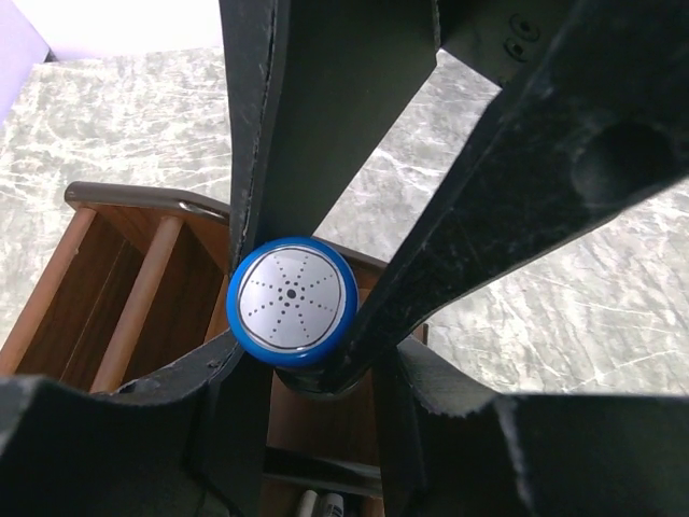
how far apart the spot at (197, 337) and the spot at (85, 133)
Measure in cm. Around 30.1 centimeters.
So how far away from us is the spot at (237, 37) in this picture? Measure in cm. It's 6.2 centimeters away.
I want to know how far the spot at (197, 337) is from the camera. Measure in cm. That's 16.8 centimeters.
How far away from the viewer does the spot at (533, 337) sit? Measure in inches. Its depth is about 9.8 inches.
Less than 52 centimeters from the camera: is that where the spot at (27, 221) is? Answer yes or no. yes
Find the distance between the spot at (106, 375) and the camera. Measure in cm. 12.3 centimeters or so.
